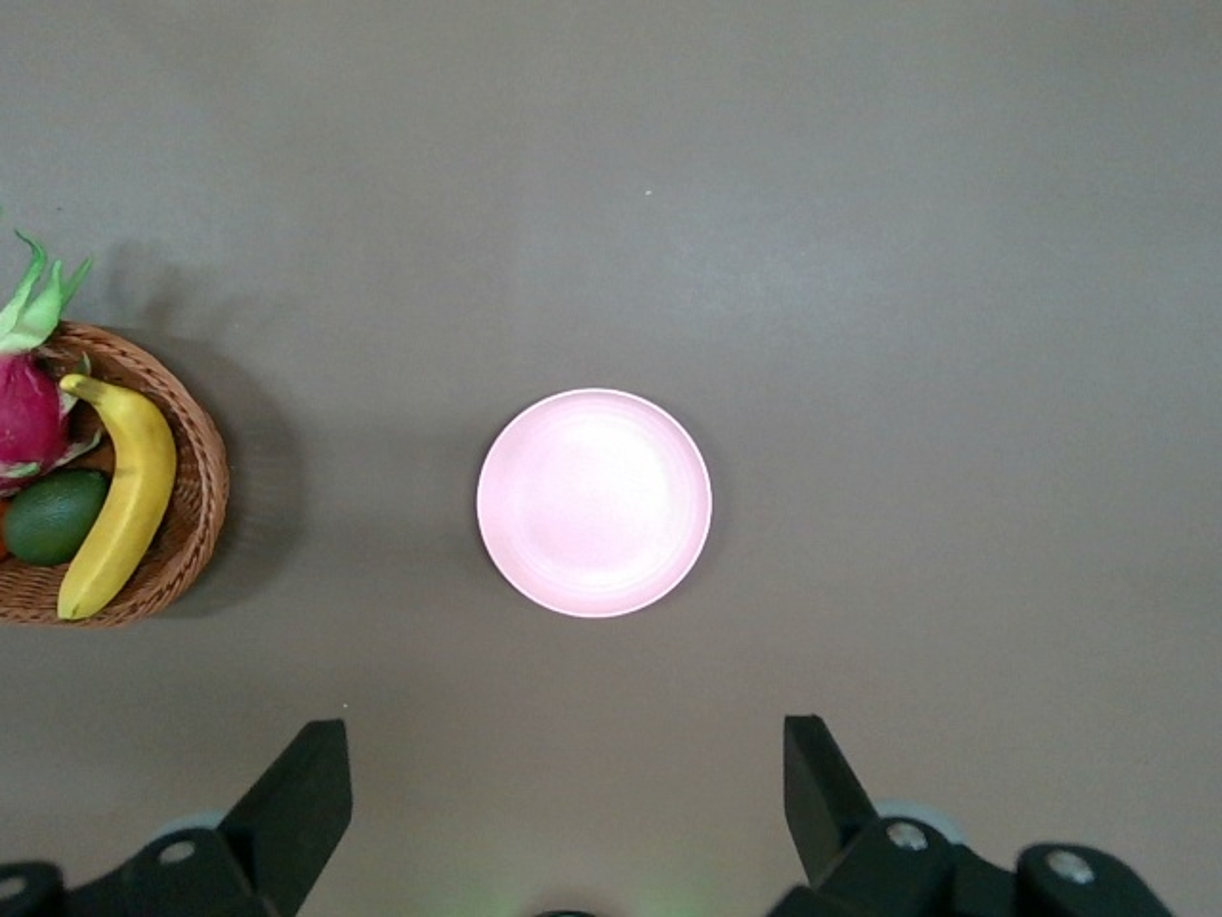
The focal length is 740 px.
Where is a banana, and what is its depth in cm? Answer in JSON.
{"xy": [104, 564], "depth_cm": 57.5}
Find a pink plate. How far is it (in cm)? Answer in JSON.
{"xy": [596, 495], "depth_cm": 63.7}
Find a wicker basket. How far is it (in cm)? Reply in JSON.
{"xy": [184, 543], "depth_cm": 62.0}
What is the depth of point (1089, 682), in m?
0.673
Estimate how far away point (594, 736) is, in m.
0.681
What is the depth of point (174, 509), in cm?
62.5
